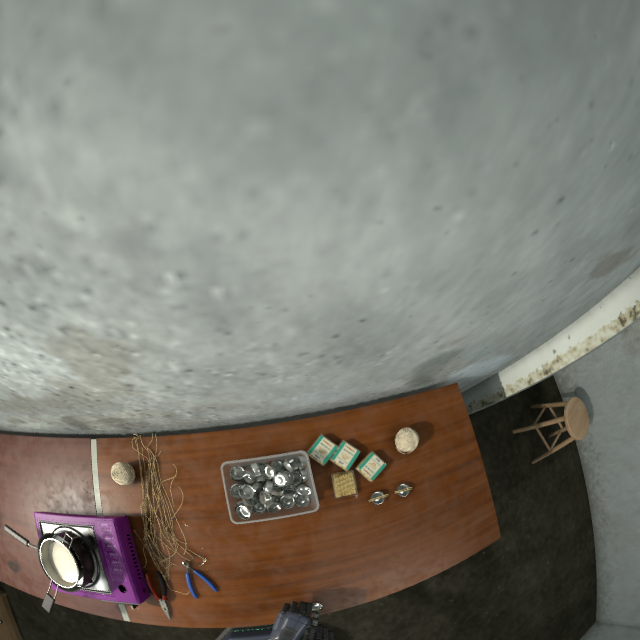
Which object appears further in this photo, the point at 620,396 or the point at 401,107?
the point at 620,396

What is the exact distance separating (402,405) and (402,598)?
4.269 ft

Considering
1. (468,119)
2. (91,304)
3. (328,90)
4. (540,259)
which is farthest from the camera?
(540,259)

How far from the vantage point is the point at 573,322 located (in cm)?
79.7

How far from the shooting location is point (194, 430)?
31.63 inches

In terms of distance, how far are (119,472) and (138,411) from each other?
0.802 feet

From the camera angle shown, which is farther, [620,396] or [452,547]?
[620,396]

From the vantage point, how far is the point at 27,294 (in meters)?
0.172

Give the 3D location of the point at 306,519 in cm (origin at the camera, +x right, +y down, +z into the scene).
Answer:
(-3.6, 53.4, 64.4)

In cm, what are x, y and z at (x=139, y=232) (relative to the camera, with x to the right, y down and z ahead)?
(-12.8, -6.2, 17.1)

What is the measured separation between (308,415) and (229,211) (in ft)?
2.667

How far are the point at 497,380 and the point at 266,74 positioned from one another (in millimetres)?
1518

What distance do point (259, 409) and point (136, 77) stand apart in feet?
2.288

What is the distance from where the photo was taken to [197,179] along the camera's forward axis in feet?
0.497

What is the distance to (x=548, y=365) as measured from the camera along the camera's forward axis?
0.928 meters

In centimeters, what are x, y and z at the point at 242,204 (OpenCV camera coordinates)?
(-5.2, -7.8, 17.8)

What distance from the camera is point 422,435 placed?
2.649 feet

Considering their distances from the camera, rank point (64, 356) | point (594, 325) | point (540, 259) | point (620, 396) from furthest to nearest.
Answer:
point (620, 396)
point (594, 325)
point (540, 259)
point (64, 356)

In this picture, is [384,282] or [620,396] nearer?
[384,282]

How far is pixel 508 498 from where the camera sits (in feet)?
4.472

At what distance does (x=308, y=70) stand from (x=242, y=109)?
40 mm

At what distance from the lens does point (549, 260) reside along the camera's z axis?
340 mm

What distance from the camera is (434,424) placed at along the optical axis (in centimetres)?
83.0
